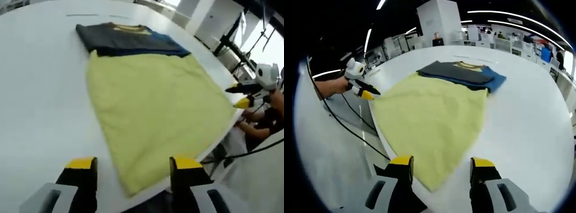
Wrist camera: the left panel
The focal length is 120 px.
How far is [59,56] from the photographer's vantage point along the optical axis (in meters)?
0.185

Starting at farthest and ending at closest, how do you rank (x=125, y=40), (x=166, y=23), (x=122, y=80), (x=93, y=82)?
(x=166, y=23), (x=125, y=40), (x=122, y=80), (x=93, y=82)

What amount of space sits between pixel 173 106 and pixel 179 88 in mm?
61

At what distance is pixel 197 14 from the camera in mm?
2948

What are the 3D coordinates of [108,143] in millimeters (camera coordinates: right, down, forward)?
(-39, 44, 138)

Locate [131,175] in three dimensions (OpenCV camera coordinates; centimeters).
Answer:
(-1.1, 7.8, 12.4)

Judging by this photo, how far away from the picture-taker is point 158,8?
90.68 inches

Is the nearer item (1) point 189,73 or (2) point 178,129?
(2) point 178,129

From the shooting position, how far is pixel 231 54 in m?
1.452

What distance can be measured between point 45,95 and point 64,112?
4.5 centimetres

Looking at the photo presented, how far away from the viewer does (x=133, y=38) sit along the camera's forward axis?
308 mm

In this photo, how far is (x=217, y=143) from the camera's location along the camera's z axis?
0.206 metres

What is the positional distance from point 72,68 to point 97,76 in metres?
0.049

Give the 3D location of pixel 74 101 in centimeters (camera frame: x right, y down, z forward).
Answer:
(-9.2, -0.7, 15.1)

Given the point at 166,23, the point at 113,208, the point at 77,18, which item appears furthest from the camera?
the point at 166,23

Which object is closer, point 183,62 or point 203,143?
point 203,143

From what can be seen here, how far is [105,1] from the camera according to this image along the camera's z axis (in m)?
0.629

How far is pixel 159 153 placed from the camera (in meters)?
0.153

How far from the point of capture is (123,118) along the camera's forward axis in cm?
16.3

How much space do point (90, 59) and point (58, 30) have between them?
0.194m

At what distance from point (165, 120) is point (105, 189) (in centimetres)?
12.8

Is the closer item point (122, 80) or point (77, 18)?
point (122, 80)

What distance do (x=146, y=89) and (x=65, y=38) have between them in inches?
9.23
